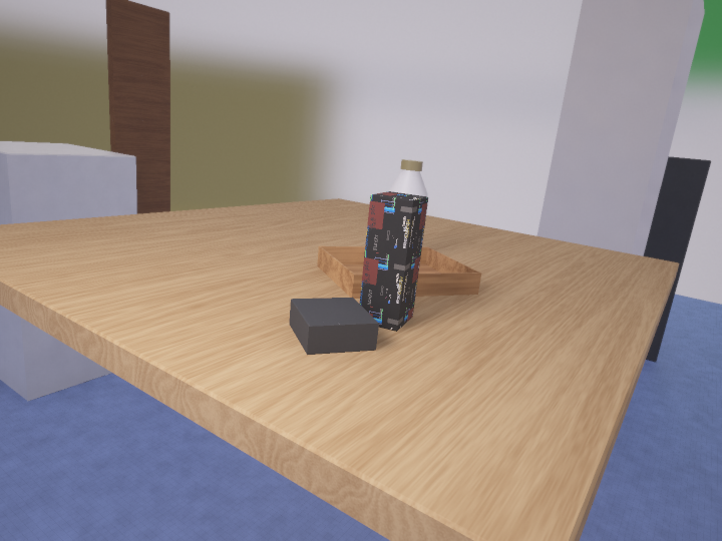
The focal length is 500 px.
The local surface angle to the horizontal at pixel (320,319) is 0°.
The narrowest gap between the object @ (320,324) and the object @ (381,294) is 0.7 cm.
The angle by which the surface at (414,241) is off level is 90°.
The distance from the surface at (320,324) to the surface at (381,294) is 8.5 cm.
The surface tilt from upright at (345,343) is 0°.
